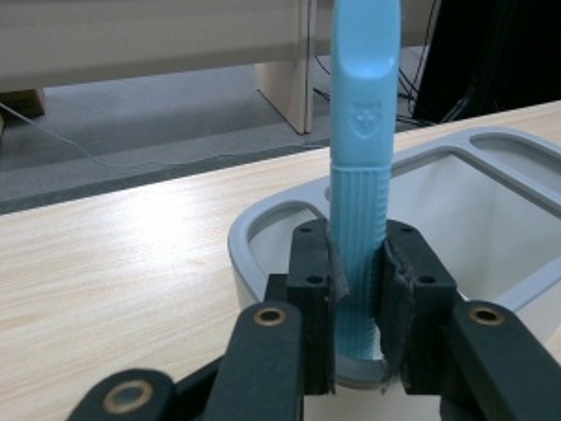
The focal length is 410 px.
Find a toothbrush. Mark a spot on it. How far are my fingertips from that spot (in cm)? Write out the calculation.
Where the fingertips would meet: pixel (355, 250), depth: about 11.4 cm
Toothbrush: pixel (366, 21), depth: about 7.4 cm
Ahead = object depth - fingertip depth = 7.4 - 11.4 = -4.0 cm
Right of the fingertips: about -0.1 cm
Down from the fingertips: about -4.5 cm
Distance = sqrt(ahead^2 + right^2 + down^2) = sqrt((-4.0)^2 + (-0.1)^2 + (-4.5)^2) = 6.0 cm
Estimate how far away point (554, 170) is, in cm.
17.5
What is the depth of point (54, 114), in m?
1.791
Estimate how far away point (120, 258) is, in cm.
26.8
